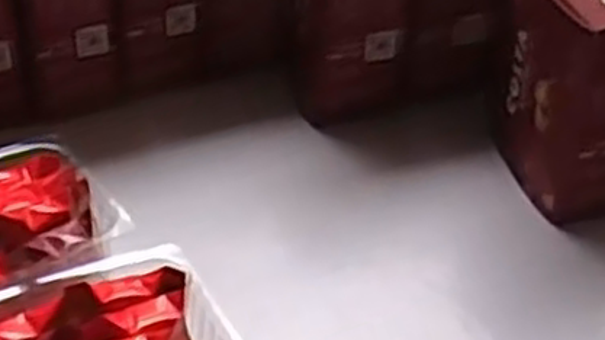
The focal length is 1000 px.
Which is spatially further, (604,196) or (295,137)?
(295,137)

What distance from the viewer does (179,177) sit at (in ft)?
1.953

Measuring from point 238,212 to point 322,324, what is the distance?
0.365 ft

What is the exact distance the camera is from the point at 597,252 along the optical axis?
54.2 cm

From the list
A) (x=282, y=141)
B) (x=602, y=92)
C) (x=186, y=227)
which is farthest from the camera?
(x=282, y=141)

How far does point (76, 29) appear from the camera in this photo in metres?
0.568

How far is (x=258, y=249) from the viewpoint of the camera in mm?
553

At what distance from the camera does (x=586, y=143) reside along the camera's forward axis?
1.704 feet

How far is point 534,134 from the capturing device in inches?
21.43

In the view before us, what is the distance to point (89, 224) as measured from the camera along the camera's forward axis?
46.8 centimetres

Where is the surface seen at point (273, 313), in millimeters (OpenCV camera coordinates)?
(-15, 72, 505)

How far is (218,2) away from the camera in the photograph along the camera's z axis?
1.975 ft

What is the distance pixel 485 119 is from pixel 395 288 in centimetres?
14.2

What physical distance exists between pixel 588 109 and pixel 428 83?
0.116 metres

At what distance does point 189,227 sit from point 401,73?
15.3 cm

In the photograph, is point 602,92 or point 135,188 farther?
point 135,188

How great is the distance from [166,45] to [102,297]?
22.6cm

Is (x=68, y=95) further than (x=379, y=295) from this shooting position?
Yes

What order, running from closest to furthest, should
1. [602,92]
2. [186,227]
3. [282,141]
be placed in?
[602,92] < [186,227] < [282,141]

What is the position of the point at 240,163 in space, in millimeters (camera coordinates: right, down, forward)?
(-38, -4, 607)

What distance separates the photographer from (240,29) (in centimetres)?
61.9

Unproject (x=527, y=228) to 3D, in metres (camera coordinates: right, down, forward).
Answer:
(0.122, 0.032, 0.557)

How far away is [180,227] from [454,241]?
5.96 inches
